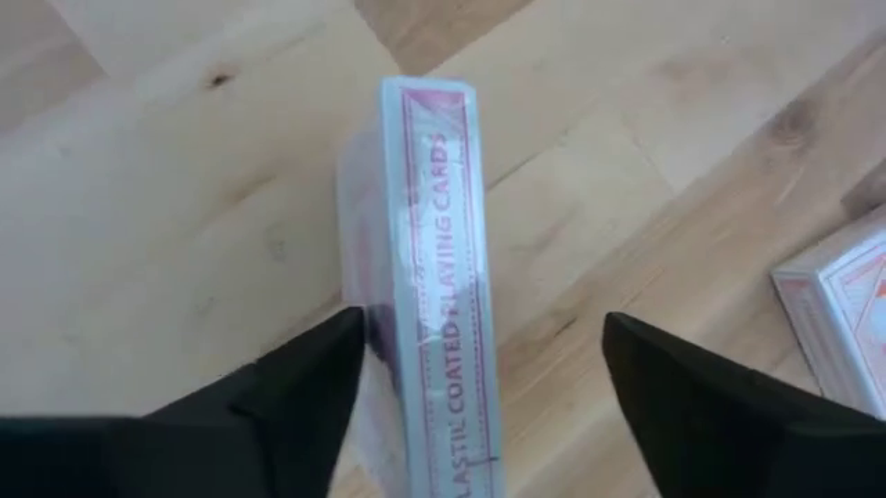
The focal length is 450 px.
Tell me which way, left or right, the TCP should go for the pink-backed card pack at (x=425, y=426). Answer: left
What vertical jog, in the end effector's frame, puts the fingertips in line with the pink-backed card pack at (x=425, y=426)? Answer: down: 0.7 cm
